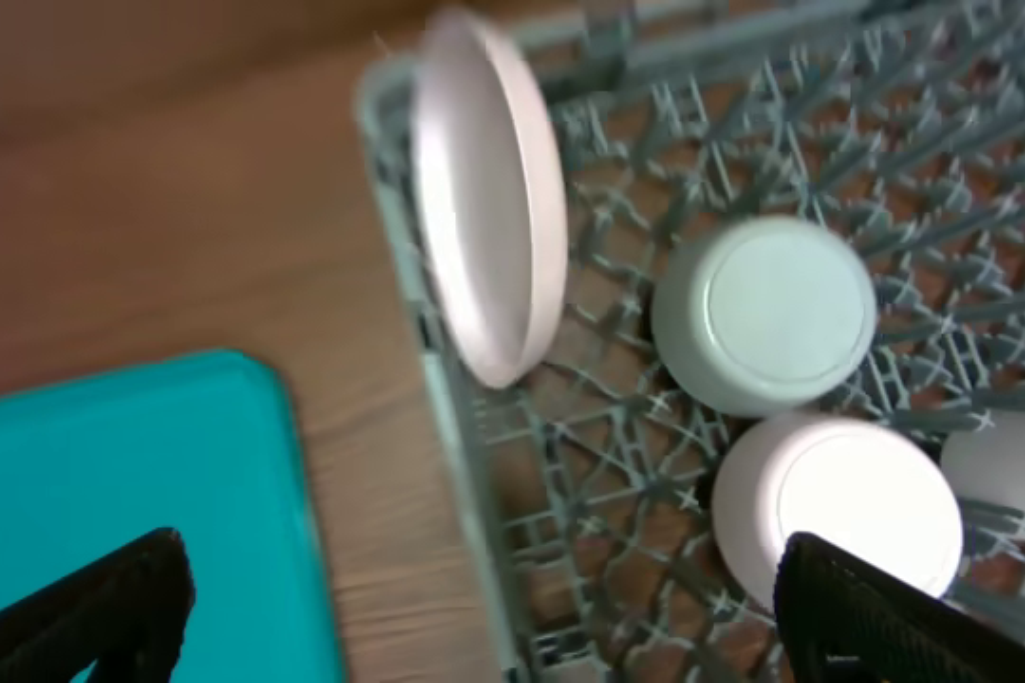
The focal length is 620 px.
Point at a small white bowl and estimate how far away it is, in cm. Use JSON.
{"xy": [838, 501], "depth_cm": 30.0}
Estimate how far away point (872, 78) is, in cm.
40.7
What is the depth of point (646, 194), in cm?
41.9
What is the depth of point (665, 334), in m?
0.342
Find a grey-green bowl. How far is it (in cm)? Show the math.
Location: (765, 313)
Edge pixels: (665, 364), (862, 266)
Span in the image = √((862 - 665)² + (364 - 266)²) = 220 px
Real span ≈ 11.1 cm
Distance from the camera = focal length · real span / span in the image = 620 · 11.1 / 220 = 31.3 cm
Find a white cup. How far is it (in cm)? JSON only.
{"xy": [1018, 477], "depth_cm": 30.8}
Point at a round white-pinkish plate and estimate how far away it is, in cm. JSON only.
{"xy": [486, 198], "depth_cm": 32.6}
